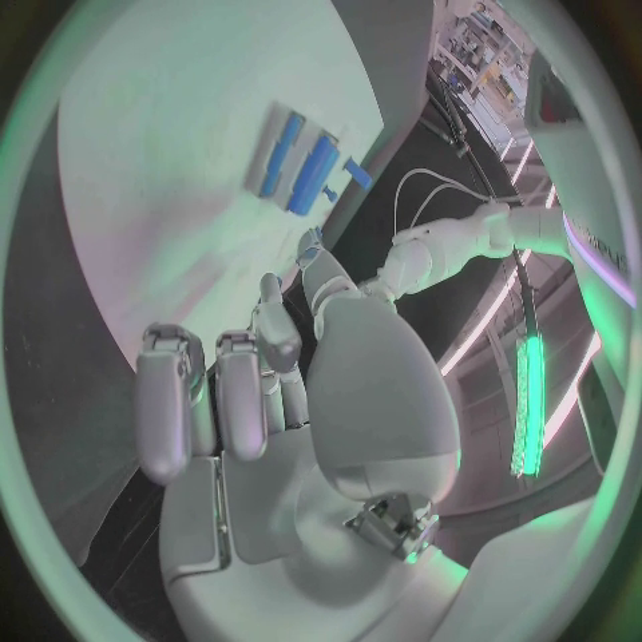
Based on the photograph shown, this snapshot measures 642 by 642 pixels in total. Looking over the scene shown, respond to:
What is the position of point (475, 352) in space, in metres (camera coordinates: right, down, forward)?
(2.656, 0.428, 2.268)

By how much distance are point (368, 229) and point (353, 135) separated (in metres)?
0.567

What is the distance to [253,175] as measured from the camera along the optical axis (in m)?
0.109

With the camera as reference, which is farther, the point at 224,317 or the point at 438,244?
the point at 438,244

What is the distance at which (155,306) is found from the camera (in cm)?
10.2

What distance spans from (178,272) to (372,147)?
374 millimetres

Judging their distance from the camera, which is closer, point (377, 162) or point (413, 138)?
point (377, 162)

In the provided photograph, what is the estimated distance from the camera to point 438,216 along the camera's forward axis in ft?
1.927

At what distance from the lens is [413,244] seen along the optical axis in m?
0.342

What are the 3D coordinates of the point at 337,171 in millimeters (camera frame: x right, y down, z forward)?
(33, -170, 224)

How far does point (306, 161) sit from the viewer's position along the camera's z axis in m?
0.125

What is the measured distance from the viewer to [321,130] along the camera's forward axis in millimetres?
109

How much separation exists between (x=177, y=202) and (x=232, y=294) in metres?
0.147

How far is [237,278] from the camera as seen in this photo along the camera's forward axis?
0.201 m

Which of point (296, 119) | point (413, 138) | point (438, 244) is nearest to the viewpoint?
point (296, 119)

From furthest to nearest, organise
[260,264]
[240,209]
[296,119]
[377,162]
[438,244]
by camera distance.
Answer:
[377,162]
[438,244]
[260,264]
[240,209]
[296,119]

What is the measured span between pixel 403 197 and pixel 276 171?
702 millimetres

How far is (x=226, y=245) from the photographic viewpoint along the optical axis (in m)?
0.142

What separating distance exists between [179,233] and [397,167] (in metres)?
0.770

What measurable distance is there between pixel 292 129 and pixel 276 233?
0.128 meters

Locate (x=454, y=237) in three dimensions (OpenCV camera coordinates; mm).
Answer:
(319, -152, 325)

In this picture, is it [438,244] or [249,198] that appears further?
[438,244]

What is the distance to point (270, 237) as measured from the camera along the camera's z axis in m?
0.208
